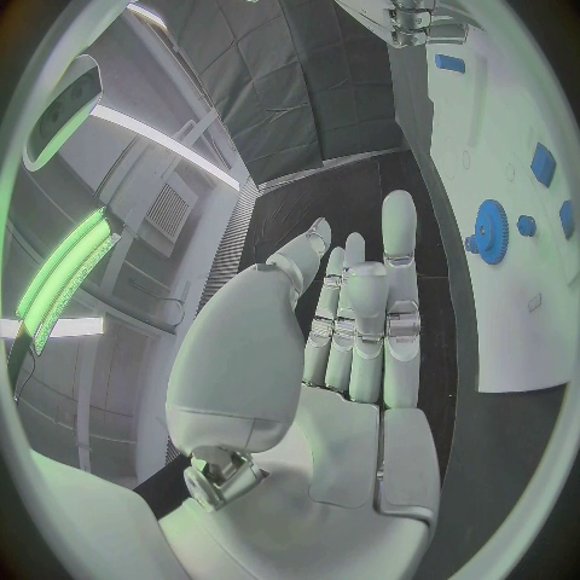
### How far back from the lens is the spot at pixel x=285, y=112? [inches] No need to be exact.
35

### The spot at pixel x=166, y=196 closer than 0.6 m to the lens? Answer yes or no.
no

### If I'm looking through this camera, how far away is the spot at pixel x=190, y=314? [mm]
1555

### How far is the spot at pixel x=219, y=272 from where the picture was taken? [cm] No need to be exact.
147

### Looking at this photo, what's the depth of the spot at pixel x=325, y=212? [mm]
1069

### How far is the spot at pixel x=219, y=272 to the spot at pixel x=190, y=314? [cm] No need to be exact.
53

